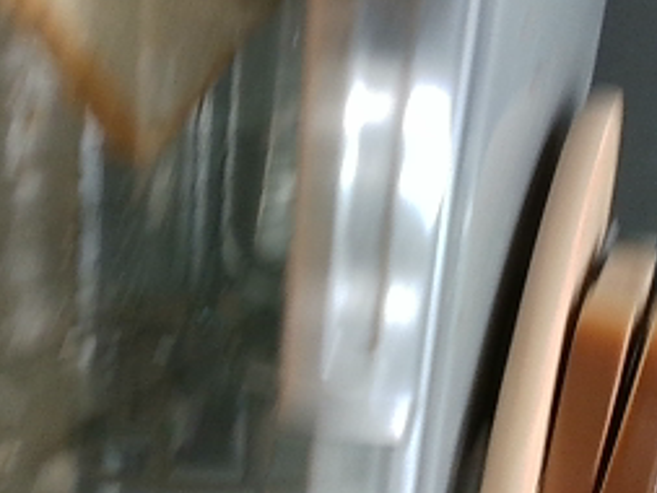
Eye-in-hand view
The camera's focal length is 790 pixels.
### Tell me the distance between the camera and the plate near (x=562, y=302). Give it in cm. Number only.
20.0

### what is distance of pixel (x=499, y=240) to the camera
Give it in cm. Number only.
19.7

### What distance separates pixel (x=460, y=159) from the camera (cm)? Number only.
15.7

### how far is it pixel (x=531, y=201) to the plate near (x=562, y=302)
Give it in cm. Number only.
3.8

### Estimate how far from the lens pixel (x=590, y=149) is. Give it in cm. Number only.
22.4

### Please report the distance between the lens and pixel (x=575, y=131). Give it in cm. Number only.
23.0

